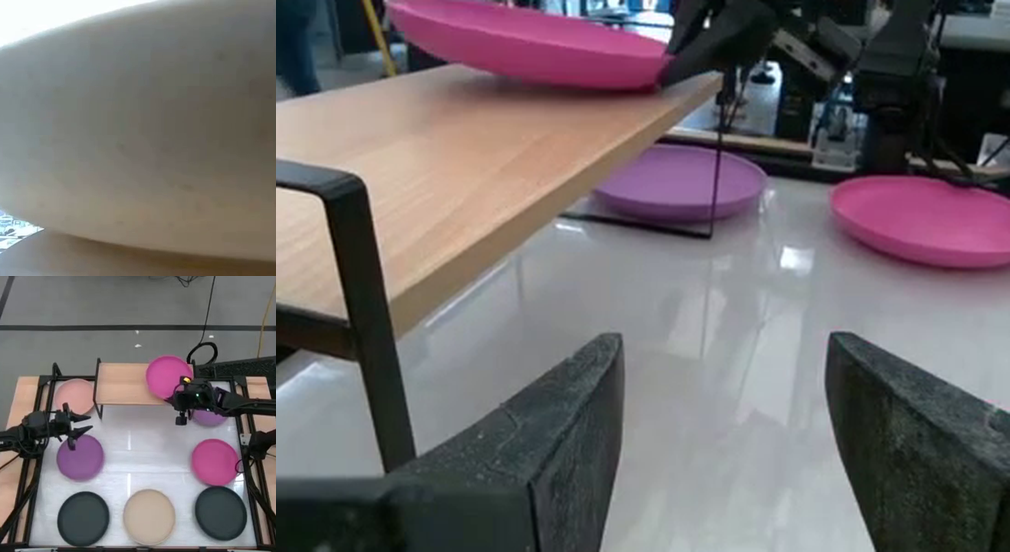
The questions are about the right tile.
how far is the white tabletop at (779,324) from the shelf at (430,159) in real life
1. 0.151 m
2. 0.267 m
2. 0.267 m
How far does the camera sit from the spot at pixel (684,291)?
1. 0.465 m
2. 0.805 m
1. 0.465 m
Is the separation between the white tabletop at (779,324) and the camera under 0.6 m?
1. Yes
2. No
1. Yes
